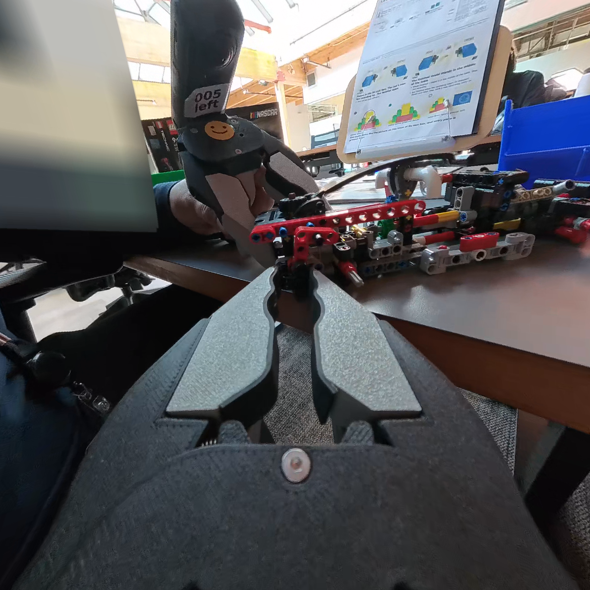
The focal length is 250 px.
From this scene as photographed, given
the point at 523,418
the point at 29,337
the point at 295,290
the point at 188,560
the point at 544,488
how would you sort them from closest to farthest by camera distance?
1. the point at 188,560
2. the point at 295,290
3. the point at 29,337
4. the point at 544,488
5. the point at 523,418

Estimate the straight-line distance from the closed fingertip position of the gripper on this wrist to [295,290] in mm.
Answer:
13

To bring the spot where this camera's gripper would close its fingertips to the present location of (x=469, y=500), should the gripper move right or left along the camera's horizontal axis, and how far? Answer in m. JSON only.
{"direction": "right", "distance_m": 0.032}

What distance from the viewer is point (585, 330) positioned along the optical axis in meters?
0.103

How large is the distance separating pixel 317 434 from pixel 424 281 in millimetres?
796

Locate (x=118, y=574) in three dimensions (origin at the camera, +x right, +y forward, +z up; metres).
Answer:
(-0.027, 0.037, -0.042)

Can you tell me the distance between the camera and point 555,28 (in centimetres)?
414.6

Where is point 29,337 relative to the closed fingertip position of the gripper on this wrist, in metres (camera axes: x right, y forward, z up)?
(-0.362, 0.185, -0.072)

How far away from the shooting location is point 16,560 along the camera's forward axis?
129 mm

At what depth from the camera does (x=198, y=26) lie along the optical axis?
0.489 ft

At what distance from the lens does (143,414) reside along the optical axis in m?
0.062

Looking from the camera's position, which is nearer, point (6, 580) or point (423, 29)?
point (6, 580)

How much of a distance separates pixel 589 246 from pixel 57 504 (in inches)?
15.18

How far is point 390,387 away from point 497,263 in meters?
0.151

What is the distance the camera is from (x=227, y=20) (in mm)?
155

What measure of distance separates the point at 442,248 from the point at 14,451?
0.295 metres

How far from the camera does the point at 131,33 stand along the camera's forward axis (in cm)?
428.9

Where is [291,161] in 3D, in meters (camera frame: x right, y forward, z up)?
(-0.003, 0.233, 0.125)

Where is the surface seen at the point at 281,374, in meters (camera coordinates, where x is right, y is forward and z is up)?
(-0.059, 1.049, -0.337)

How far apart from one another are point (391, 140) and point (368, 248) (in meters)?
0.567

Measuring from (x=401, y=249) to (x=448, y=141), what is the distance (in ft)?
1.694

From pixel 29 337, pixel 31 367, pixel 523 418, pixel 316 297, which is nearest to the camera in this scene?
pixel 316 297

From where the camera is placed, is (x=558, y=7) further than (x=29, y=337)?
Yes

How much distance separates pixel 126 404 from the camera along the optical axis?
65 mm

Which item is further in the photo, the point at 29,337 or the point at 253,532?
the point at 29,337

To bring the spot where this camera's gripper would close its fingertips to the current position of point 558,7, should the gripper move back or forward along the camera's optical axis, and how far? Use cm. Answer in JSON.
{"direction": "forward", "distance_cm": 385.4}

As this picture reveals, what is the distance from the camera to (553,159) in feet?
0.806
